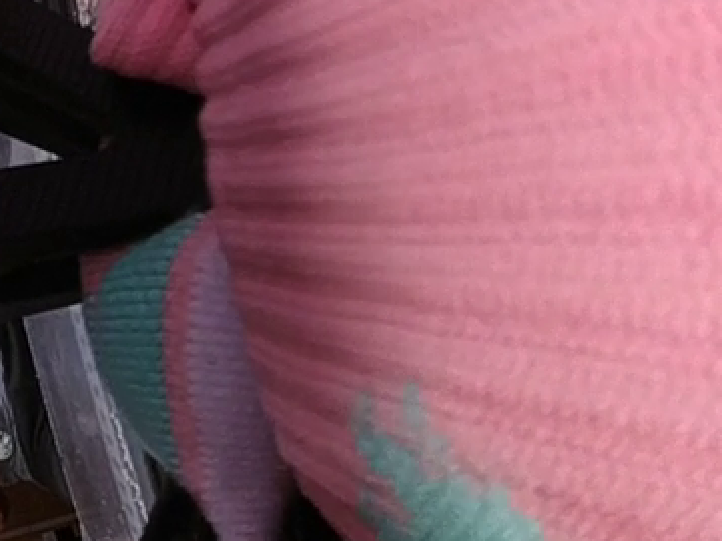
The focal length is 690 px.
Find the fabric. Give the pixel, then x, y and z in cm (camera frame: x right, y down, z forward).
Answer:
(520, 167), at (1.1, -0.7, 4.6)

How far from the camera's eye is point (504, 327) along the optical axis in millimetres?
48

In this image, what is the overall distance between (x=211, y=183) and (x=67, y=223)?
0.055ft

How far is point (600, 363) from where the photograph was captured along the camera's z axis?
43 millimetres

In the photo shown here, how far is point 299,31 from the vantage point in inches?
2.36

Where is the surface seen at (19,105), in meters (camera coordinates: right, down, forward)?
(-0.045, -0.022, 0.081)

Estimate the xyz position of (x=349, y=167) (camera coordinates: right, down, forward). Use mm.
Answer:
(-1, -9, 57)

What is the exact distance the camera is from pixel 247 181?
6.7cm

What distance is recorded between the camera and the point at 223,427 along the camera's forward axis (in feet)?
0.21

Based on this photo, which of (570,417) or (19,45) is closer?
(570,417)

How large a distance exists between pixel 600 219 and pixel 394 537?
0.108 ft

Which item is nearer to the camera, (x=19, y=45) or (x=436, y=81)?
(x=436, y=81)

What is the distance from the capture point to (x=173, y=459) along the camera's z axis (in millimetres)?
70

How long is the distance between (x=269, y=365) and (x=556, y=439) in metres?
0.03

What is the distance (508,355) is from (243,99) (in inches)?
1.51

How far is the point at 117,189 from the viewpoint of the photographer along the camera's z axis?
0.240 feet

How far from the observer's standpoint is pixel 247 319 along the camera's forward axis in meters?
0.07

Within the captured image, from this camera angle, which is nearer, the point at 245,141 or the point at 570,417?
the point at 570,417
